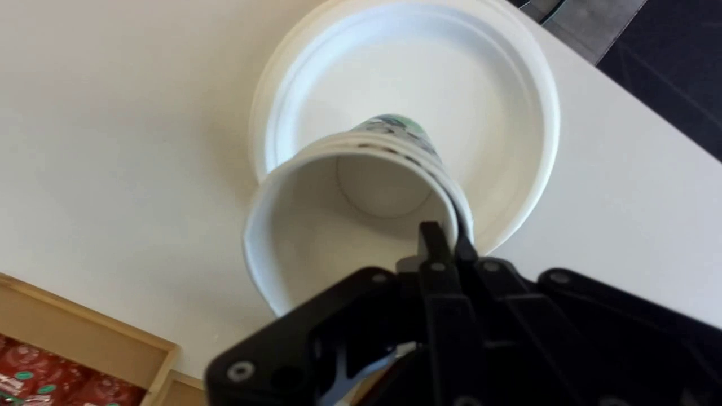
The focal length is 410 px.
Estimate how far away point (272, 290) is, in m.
0.18
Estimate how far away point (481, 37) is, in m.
0.28
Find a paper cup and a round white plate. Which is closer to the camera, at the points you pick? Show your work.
Paper cup: at (344, 201), depth ≈ 24.3 cm
Round white plate: at (437, 61), depth ≈ 29.5 cm
Comparison: 24.3 < 29.5
Closer to the camera: paper cup
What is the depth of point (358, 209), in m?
0.25
